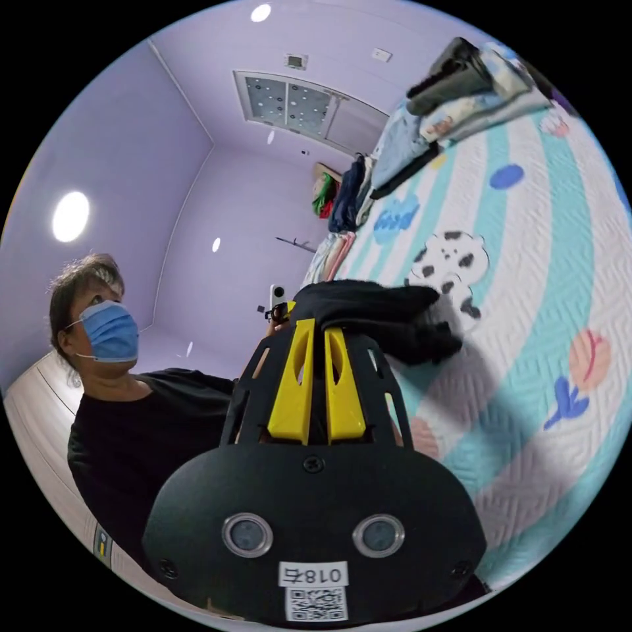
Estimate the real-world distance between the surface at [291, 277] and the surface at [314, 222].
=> approximately 74 centimetres
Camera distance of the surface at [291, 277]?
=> approximately 230 centimetres
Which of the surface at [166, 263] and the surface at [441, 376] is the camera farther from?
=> the surface at [166, 263]
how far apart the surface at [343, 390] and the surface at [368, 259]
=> approximately 46 centimetres
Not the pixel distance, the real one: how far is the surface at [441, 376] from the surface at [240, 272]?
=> approximately 238 centimetres
